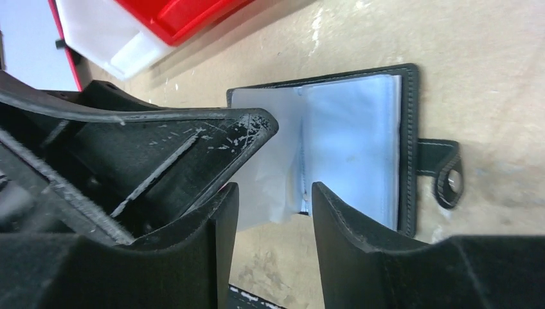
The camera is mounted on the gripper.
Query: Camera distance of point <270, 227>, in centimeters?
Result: Around 25.4 cm.
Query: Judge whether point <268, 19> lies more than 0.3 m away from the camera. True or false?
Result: False.
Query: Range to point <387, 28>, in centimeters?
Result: Around 15.7 cm.
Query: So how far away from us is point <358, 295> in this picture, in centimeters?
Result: Around 6.7 cm.
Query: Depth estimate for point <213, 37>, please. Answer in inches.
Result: Around 10.1 in.
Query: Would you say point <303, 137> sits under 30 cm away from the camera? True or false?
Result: True.
